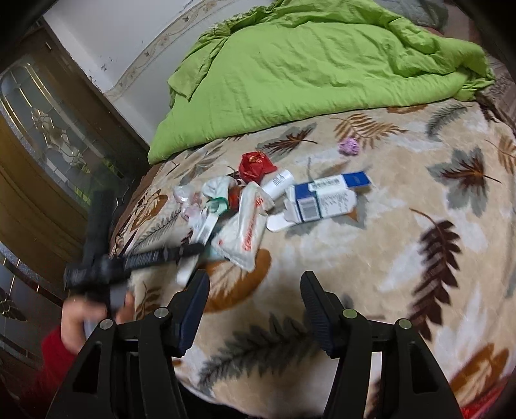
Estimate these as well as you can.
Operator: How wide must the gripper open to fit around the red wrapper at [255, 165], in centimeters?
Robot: 5.5 centimeters
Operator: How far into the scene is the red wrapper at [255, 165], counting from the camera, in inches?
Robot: 13.7 inches
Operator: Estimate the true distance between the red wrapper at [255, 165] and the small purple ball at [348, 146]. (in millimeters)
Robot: 168 millimeters
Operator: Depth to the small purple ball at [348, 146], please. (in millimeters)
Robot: 281 millimeters
